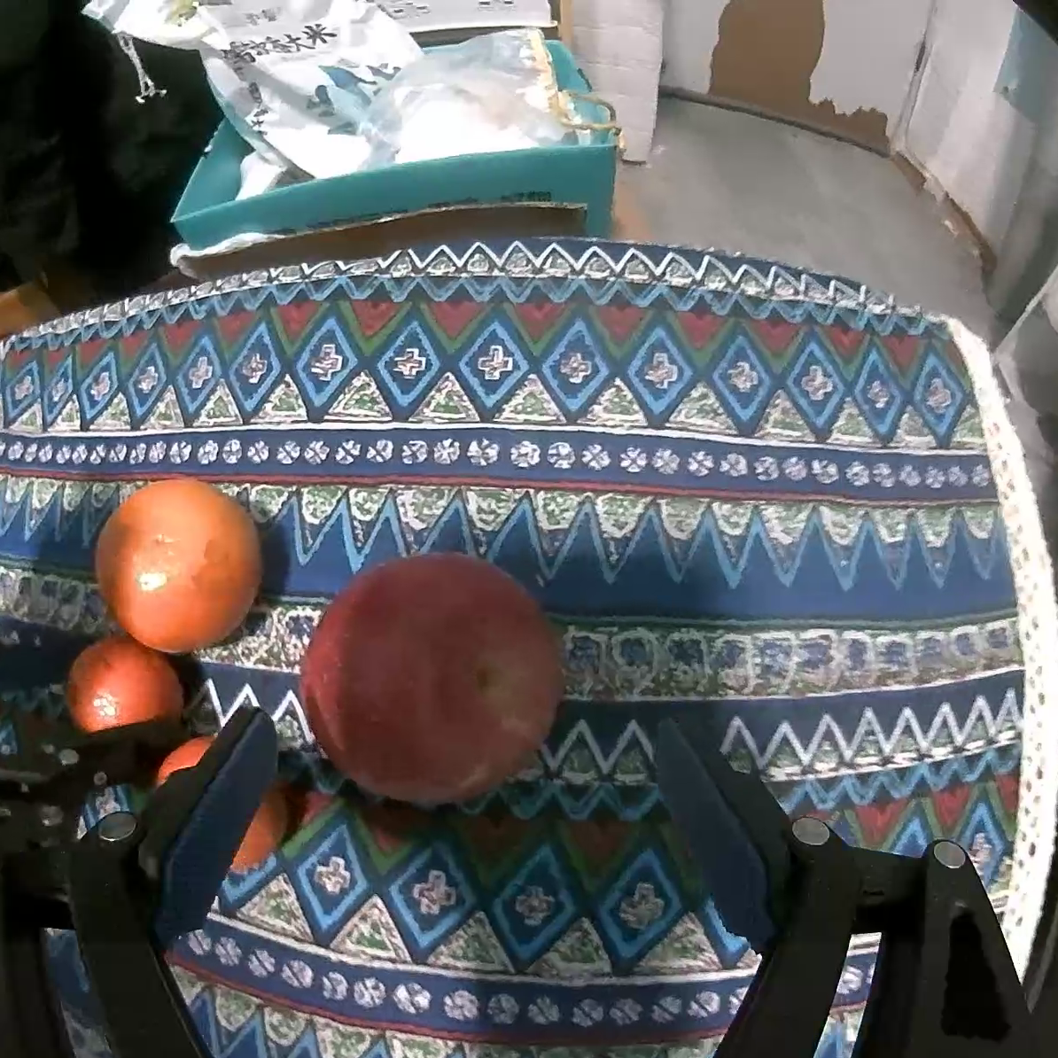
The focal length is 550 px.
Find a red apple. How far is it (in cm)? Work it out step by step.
Pixel: (431, 670)
Endpoints: (359, 783), (505, 573)
Span in pixels = √((505 - 359)² + (783 - 573)²) = 256 px
Physical span ≈ 6.8 cm
Depth = focal length · physical span / span in pixels = 550 · 6.8 / 256 = 14.6 cm
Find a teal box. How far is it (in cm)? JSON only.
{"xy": [568, 174], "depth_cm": 31.6}
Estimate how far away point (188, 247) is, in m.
0.364
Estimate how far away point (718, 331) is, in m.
0.206
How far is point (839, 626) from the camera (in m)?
0.171
